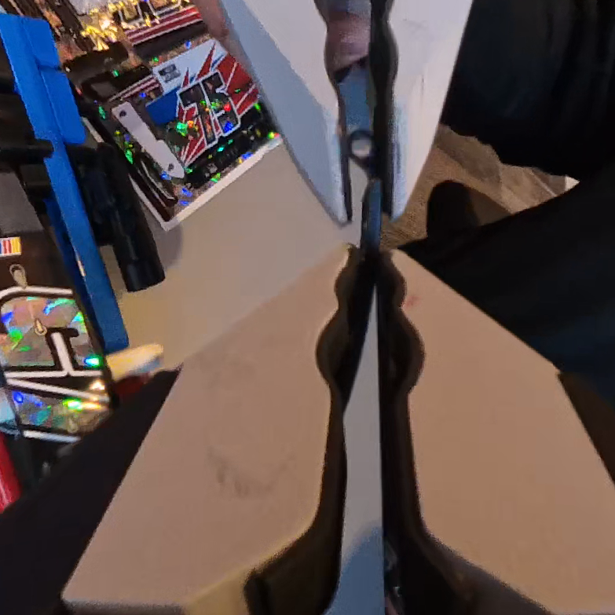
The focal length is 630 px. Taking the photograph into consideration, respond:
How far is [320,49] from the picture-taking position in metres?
0.15

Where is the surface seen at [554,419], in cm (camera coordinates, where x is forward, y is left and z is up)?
(8.4, -3.4, -1.5)

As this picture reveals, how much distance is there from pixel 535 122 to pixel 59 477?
1.275 ft

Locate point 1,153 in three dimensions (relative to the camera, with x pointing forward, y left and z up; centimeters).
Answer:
(17.6, 7.8, 4.0)

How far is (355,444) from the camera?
13.09 inches

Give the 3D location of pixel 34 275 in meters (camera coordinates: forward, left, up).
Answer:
(0.160, 0.064, 0.008)

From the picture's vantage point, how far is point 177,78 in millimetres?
300

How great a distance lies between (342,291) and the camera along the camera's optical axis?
0.12m

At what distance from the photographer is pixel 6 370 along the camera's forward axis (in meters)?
0.15

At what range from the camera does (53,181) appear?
0.19 m

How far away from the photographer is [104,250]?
0.26 meters

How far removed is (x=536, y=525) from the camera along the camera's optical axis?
70mm

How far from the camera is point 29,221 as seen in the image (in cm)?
16.5
